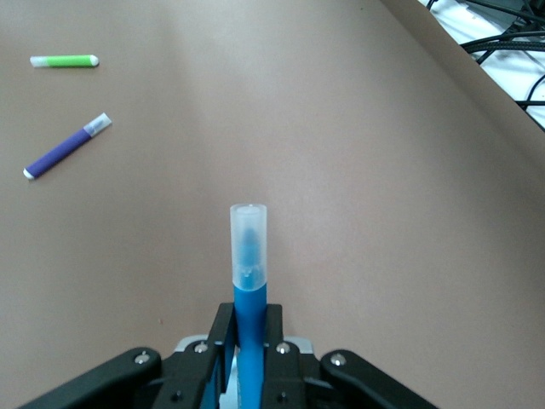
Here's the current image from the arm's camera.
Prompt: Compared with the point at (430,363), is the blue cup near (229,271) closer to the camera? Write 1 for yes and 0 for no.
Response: Not found

